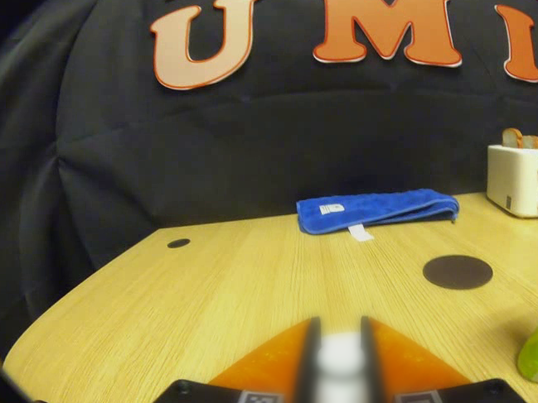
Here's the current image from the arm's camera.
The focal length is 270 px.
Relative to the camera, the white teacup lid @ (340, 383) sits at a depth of 8.7 centimetres.
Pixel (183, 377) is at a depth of 19.0 centimetres.
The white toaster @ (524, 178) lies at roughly 33.5 centimetres from the camera.
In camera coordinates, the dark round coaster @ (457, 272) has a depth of 27.2 centimetres.
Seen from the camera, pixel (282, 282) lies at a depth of 36.6 centimetres.
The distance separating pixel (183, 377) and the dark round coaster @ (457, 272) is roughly 35.7 centimetres.
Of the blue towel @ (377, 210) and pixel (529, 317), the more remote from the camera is the blue towel @ (377, 210).
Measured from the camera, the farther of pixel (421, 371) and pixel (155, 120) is pixel (155, 120).
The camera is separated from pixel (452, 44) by 41.1 centimetres.
